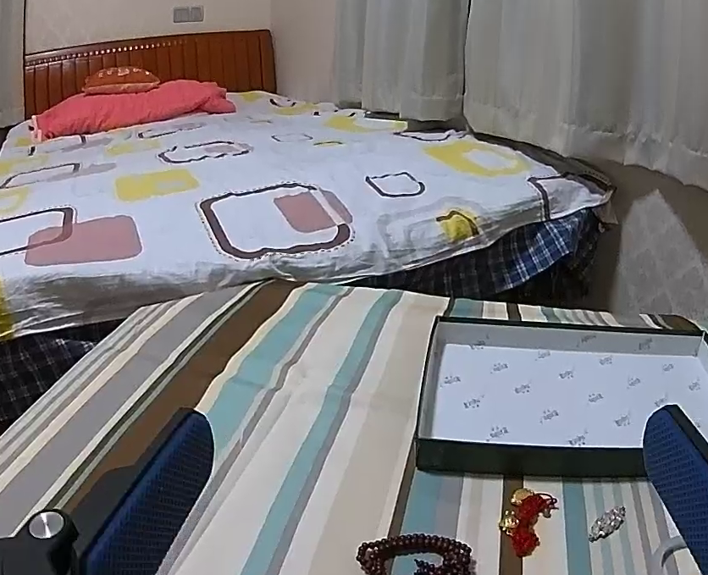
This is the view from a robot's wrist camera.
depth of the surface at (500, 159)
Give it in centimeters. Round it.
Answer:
Maybe 123 cm.
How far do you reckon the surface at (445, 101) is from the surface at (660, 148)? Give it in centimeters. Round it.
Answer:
Approximately 71 cm.
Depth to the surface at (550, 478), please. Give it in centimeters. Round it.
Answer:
That's 39 cm.
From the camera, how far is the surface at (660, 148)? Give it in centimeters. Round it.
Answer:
Roughly 96 cm from the viewpoint.
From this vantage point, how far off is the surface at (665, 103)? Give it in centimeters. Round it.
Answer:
91 cm, roughly.
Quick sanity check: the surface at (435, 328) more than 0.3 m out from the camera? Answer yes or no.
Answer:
yes
